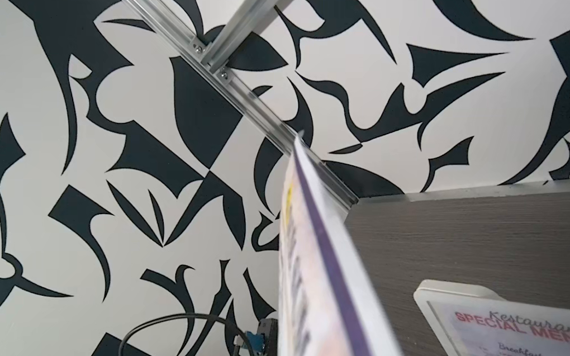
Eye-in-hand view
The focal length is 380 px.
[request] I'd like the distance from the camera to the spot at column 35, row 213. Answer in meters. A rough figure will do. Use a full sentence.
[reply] The camera sees the spot at column 35, row 213 at a depth of 0.59 meters.
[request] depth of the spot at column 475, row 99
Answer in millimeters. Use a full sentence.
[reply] The range from the camera to the spot at column 475, row 99 is 500 millimeters.
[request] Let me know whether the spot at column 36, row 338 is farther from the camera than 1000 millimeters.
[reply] No.
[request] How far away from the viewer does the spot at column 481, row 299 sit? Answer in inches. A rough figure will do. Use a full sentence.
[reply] Measured from the camera, the spot at column 481, row 299 is 9 inches away.
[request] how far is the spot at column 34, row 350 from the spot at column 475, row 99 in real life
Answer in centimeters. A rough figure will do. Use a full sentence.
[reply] Between the spot at column 475, row 99 and the spot at column 34, row 350, the distance is 73 centimeters.
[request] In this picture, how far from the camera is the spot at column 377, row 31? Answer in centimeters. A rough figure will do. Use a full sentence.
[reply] From where the picture was taken, the spot at column 377, row 31 is about 51 centimeters away.
